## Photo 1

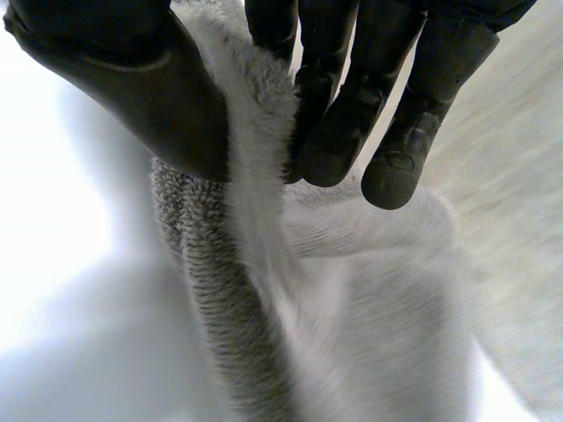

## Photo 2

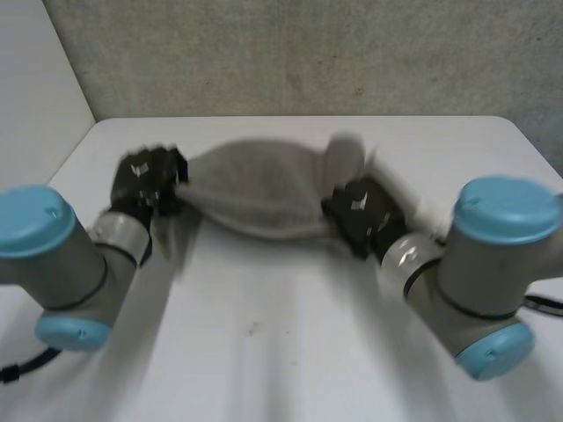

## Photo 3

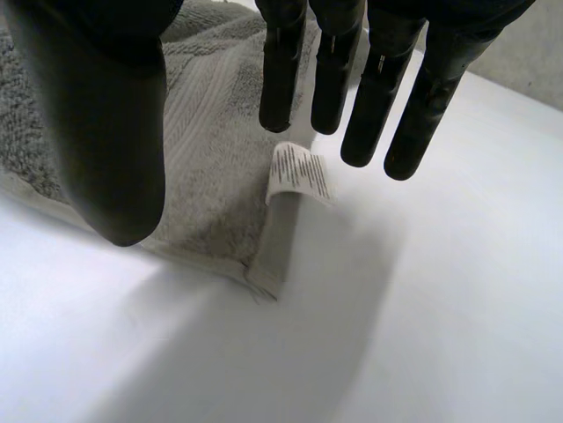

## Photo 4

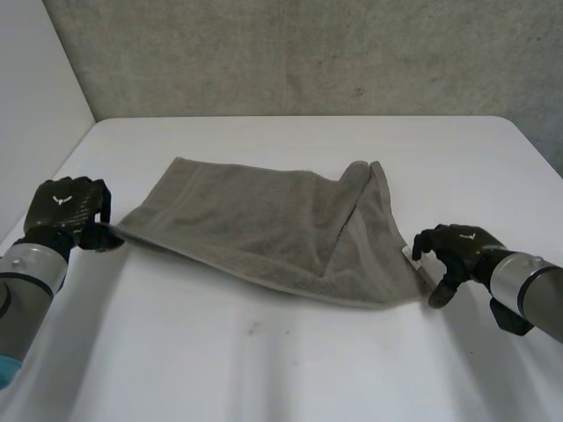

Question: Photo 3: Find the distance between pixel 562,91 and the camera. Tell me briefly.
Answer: The distance from the camera to pixel 562,91 is 53.5 centimeters.

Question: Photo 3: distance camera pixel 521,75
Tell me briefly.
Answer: Pixel 521,75 has a depth from the camera of 55.0 centimeters.

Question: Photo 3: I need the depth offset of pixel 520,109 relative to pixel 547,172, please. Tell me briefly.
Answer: The front-to-back separation from pixel 547,172 back to pixel 520,109 is 10.6 centimeters.

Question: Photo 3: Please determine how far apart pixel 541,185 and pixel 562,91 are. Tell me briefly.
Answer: The real-world distance between pixel 541,185 and pixel 562,91 is approximately 26.0 centimeters.

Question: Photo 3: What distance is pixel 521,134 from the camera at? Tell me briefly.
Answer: From the lens, pixel 521,134 is about 46.2 centimeters away.

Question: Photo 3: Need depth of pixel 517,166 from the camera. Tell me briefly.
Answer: Pixel 517,166 lies at roughly 40.3 centimeters from the camera.

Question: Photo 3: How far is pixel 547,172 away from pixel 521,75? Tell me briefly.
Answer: The real-world distance between pixel 547,172 and pixel 521,75 is approximately 23.1 centimeters.

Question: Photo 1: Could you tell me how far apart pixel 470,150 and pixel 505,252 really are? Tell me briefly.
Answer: Straight-line distance, pixel 470,150 to pixel 505,252: 17.5 centimeters.

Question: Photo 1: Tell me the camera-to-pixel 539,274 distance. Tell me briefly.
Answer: Seen from the camera, pixel 539,274 lies at a depth of 51.8 centimeters.

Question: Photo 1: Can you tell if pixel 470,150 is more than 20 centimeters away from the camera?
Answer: Yep.

